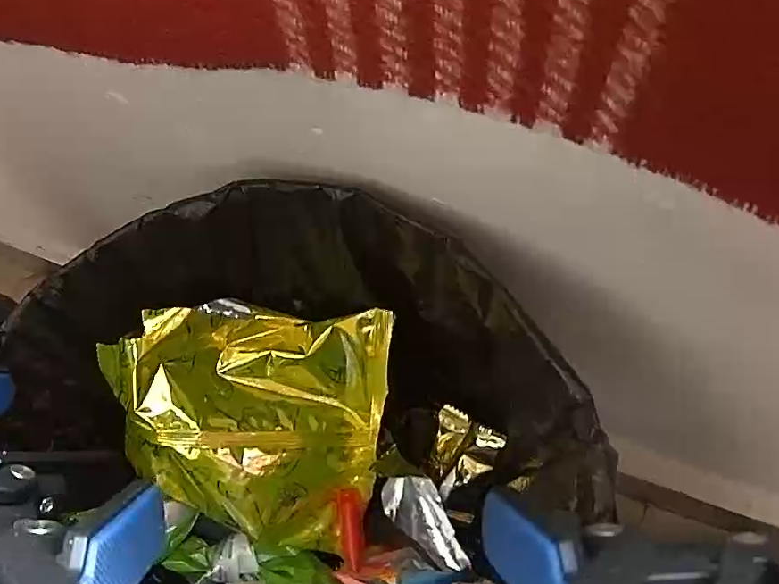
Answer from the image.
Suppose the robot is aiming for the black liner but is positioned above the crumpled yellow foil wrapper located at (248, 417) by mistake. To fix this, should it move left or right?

right

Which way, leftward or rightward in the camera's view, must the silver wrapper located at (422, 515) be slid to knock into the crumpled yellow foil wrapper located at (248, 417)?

leftward

